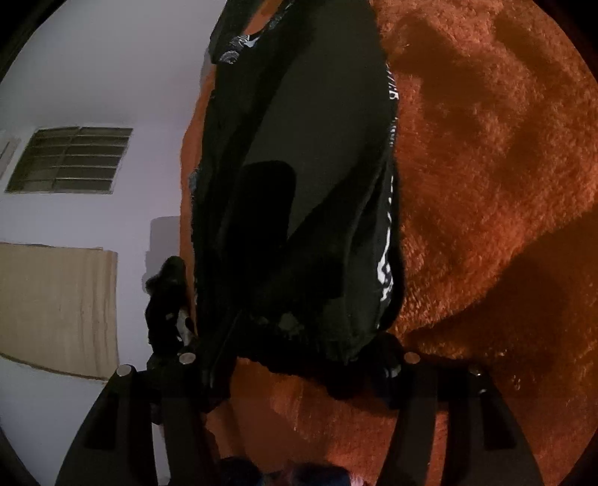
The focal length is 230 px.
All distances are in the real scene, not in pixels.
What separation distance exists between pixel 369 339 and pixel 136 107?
5.442 feet

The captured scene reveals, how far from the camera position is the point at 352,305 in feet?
0.281

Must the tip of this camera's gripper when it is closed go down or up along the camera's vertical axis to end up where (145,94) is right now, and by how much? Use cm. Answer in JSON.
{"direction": "up", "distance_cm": 97.9}

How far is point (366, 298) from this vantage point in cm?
8.5

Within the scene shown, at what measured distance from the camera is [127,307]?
2.576 feet

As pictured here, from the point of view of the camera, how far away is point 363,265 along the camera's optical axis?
0.279ft

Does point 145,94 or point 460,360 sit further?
point 145,94

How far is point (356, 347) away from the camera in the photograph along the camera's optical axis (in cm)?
8.5

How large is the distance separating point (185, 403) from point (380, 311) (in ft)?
0.255

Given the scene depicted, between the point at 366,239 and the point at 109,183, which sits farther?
the point at 109,183

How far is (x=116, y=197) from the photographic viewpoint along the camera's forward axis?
89.7cm

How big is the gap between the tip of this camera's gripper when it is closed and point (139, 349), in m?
1.010

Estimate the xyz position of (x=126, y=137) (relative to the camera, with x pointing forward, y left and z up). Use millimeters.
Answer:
(1006, 1088, 712)

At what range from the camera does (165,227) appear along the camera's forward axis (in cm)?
100.1

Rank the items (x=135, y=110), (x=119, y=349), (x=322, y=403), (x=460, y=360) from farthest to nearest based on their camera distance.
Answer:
(x=135, y=110), (x=119, y=349), (x=322, y=403), (x=460, y=360)

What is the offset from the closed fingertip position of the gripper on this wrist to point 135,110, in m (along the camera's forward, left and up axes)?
(0.844, 1.042, 0.929)

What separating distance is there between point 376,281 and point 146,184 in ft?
4.305

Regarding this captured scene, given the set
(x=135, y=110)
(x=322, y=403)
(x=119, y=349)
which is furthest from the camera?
(x=135, y=110)

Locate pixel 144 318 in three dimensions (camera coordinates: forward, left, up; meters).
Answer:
(0.814, 0.681, -0.296)

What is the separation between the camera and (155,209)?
0.998m

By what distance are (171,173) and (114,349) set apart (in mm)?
963

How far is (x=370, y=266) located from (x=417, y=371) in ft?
0.140

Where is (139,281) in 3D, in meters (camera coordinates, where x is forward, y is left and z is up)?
(0.857, 0.723, -0.138)

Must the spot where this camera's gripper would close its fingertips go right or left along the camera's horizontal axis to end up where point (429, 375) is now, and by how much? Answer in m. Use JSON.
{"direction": "right", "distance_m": 0.041}

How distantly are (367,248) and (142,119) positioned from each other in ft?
5.550

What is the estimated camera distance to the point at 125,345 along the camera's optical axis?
721 millimetres

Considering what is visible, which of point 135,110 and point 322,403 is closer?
point 322,403
